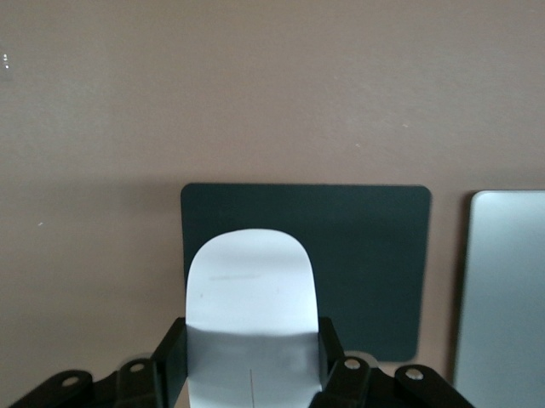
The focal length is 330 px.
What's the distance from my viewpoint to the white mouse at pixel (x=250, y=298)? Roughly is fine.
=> 15 centimetres
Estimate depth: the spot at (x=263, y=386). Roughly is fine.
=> 14 centimetres
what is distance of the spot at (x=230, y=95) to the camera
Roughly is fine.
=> 25 centimetres
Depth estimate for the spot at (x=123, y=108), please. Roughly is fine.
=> 26 centimetres
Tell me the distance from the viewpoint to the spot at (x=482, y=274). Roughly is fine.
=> 27 centimetres
